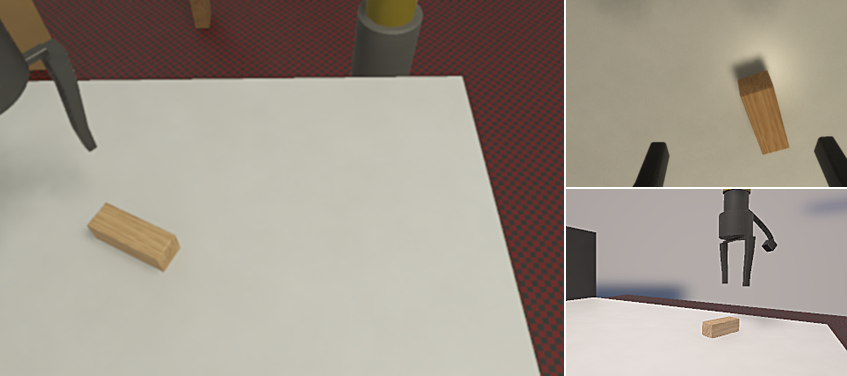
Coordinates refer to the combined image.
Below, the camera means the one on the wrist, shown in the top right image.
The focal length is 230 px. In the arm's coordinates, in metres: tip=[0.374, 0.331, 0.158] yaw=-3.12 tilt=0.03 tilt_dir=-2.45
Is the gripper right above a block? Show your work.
Block: pixel (763, 111)
Going straight down, the gripper lands at: (731, 67)
Error right in the picture ≈ 0.029 m
Error up in the picture ≈ -0.034 m
Picture right, in the arm's axes = (cos(yaw), sin(yaw)) = (cos(-3.12), sin(-3.12)) = (-1.000, -0.022)
Picture up, in the arm's axes = (-sin(yaw), cos(yaw)) = (0.022, -1.000)
Move = error right × picture right + error up × picture up = 0.029 × (-1.000, -0.022) + (-0.034) × (0.022, -1.000) = (-0.030, 0.033) m
New position = tip + move = (0.374, 0.331) + (-0.030, 0.033) = (0.344, 0.364) m
Distance to move = √((-0.030)² + 0.033²) = 0.045 m
Lined up (within 0.02 m)? 0.045 ≥ 0.02, so no
